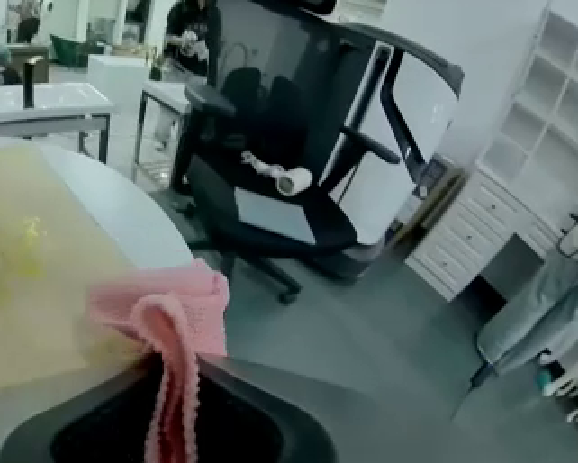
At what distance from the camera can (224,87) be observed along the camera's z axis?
85.0cm

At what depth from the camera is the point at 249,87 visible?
903 mm

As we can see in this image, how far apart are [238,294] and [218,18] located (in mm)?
1031

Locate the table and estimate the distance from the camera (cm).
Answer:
[128, 202], 23.1 cm

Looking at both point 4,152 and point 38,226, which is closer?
point 38,226

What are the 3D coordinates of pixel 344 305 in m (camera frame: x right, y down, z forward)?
(0.278, 0.351, 1.378)

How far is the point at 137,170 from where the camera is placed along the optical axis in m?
1.67

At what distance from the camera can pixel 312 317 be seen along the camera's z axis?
1.21 m

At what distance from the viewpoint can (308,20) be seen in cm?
91.5

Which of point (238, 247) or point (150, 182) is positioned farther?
point (150, 182)

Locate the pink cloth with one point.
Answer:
[179, 310]

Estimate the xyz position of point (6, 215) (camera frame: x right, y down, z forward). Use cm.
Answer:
(-16.4, -0.8, 10.1)

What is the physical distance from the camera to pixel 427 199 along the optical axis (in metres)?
1.82

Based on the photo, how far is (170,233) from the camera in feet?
0.74

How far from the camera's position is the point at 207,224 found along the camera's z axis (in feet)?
2.23

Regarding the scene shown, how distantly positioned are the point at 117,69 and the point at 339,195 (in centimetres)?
292.0

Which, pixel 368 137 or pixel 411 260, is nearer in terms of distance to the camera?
pixel 368 137

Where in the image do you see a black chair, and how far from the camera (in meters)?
[305,137], 1.140 meters

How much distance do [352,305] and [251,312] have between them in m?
0.56

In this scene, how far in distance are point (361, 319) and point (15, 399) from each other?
1420 mm
